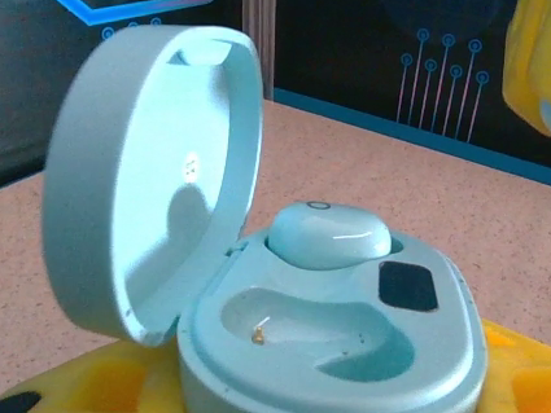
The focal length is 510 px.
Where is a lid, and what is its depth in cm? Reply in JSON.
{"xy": [154, 152], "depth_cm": 6.8}
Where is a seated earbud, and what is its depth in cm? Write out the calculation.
Position in the image: (316, 236)
Endpoints: (269, 235), (389, 235)
Span in the image = 389 - 269 = 120 px
Physical span ≈ 2.0 cm
Distance = focal length × physical span / span in the image = 510 × 2.0 / 120 = 8.5 cm
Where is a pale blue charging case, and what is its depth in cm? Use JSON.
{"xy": [324, 363], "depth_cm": 5.8}
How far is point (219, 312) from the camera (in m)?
0.062
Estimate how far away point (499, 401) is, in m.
0.059
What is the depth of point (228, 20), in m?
0.776
